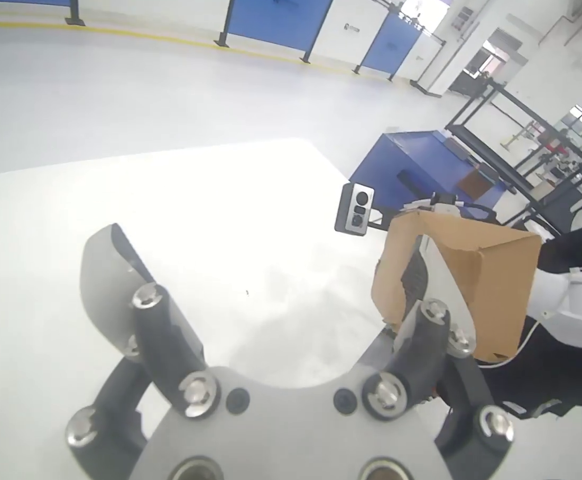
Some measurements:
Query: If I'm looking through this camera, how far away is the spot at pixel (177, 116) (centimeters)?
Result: Estimated at 176.9 centimeters.
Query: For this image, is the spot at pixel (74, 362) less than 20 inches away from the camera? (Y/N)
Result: Y
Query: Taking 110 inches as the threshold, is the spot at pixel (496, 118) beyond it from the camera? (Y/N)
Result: Y
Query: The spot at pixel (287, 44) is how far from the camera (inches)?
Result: Around 129.4 inches.
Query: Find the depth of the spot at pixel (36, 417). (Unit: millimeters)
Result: It's about 258 millimeters away.
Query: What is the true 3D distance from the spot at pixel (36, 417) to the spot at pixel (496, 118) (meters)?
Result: I'd say 6.432 meters.
